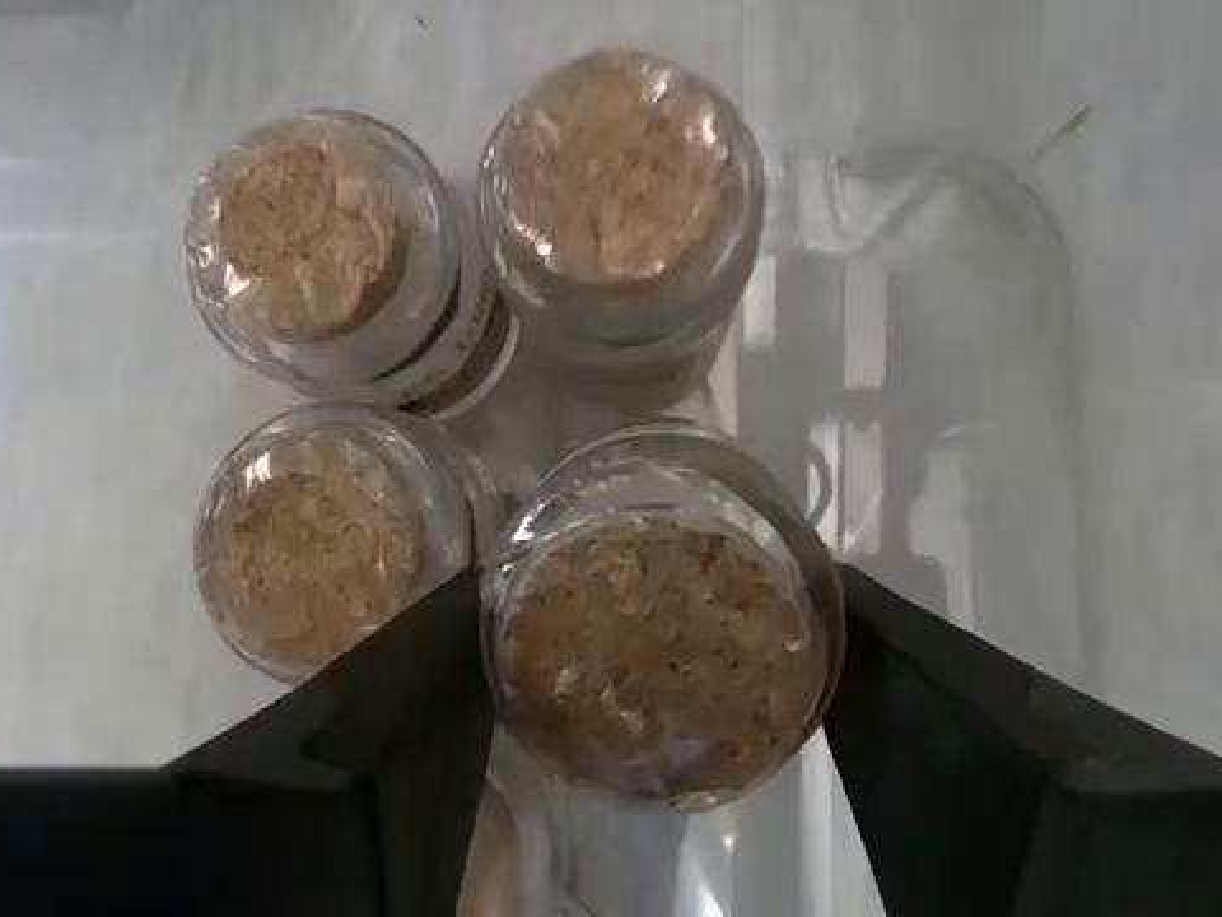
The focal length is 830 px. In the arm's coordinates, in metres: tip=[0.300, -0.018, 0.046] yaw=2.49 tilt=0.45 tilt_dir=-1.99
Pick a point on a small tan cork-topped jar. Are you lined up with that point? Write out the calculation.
Small tan cork-topped jar: pixel (653, 625)
Where the gripper would land: (659, 609)
Error right in the image ~ 0.001 m
Error up in the image ~ 0.001 m
Image right, in the arm's axes = (cos(yaw), sin(yaw)) = (cos(2.49), sin(2.49)) = (-0.795, 0.606)
Image up, in the arm's axes = (-sin(yaw), cos(yaw)) = (-0.606, -0.795)
Move = error right * image right + error up * image up = 0.001 * (-0.795, 0.606) + 0.001 * (-0.606, -0.795) = (-0.001, 0.000) m
Target = tip + move = (0.300, -0.018) + (-0.001, 0.000) = (0.299, -0.018) m
Distance to move = sqrt((-0.001)**2 + 0.000**2) = 0.001 m
Lined up (within 0.02 m)? 0.001 < 0.02, so yes
